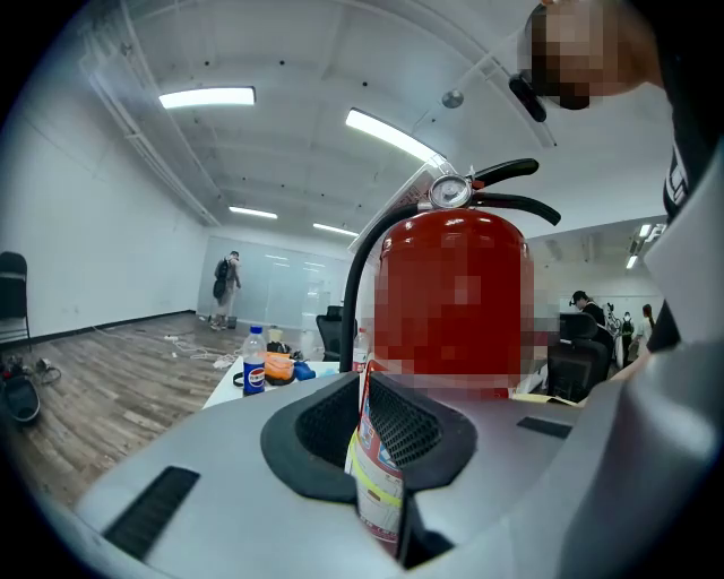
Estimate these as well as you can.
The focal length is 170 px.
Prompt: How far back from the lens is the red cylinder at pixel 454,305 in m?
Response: 0.10m

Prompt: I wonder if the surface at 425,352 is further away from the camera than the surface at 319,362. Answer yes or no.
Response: No

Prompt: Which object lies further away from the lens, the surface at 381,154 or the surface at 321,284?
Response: The surface at 321,284

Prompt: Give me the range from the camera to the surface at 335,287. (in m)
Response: 5.37m

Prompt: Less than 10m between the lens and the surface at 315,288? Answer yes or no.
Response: Yes

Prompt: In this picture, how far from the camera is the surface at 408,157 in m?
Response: 2.59m

